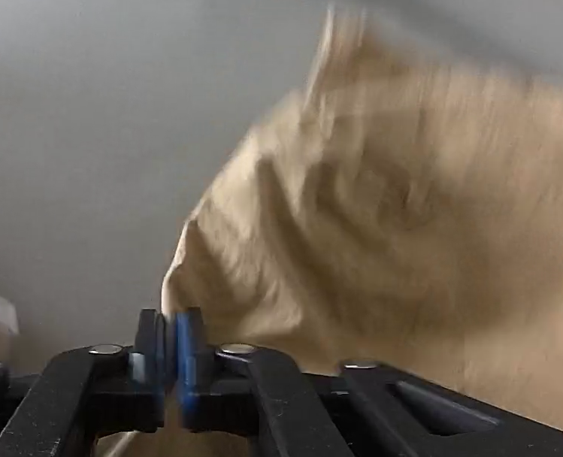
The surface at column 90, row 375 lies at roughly 8.4 cm from the camera.
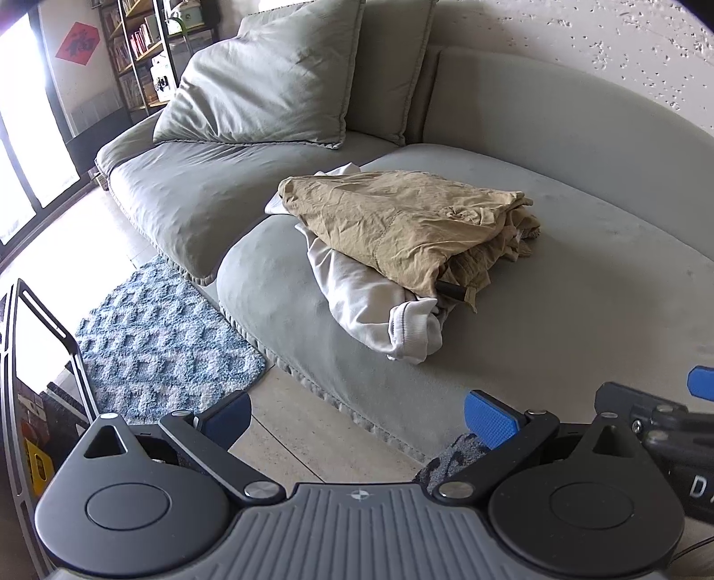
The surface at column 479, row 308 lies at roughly 34.6 cm from the camera.
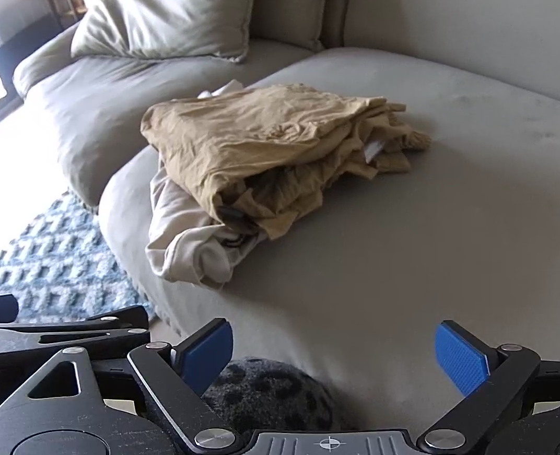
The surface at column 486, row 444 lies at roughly 5.5 cm from the camera.
